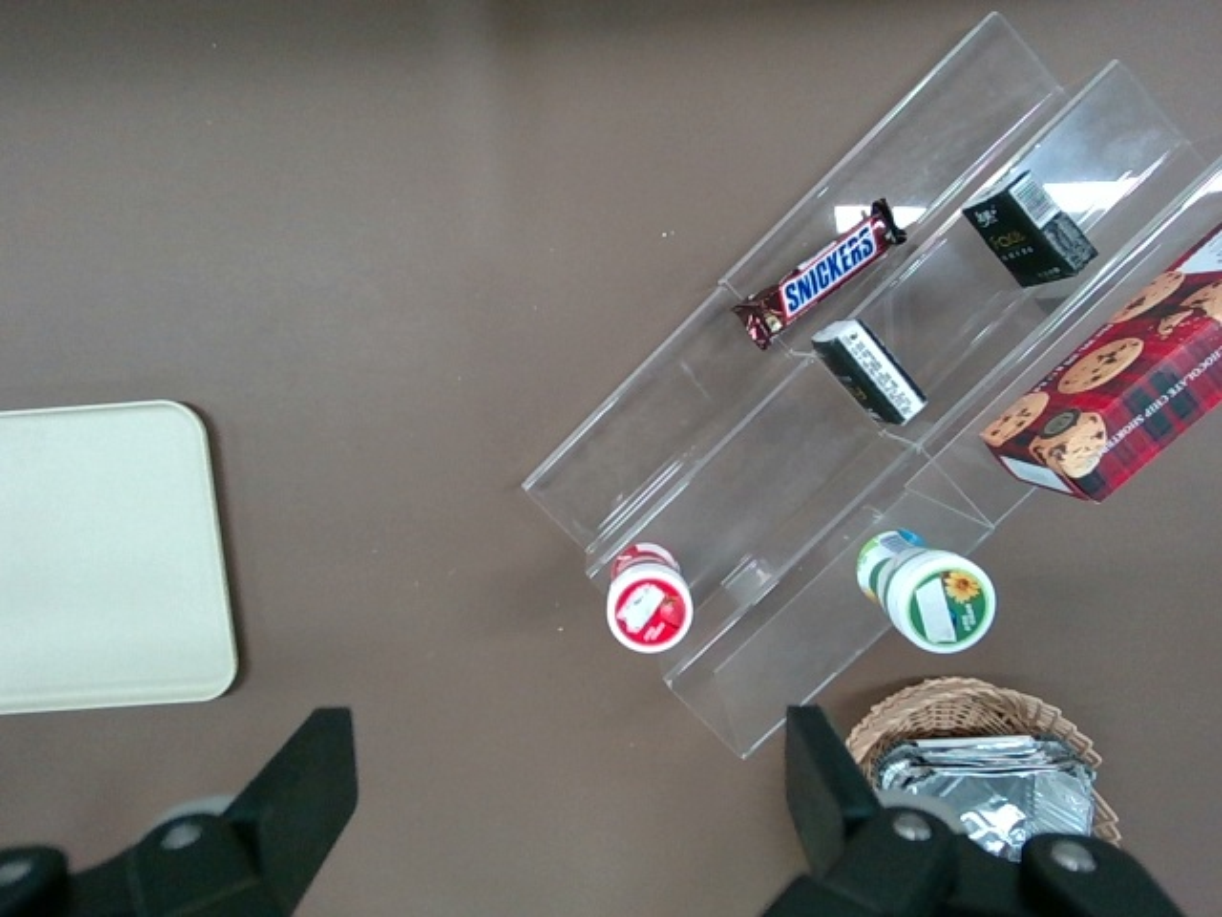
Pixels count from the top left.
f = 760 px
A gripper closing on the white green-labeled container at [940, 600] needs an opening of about 0.05 m.
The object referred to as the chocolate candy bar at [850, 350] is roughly 0.08 m long.
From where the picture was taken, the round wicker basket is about 0.62 m away.
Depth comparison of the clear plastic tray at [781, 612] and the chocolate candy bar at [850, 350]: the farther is the clear plastic tray.
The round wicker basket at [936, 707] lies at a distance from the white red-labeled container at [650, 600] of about 0.33 m.
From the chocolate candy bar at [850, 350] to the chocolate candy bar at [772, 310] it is 0.08 m.
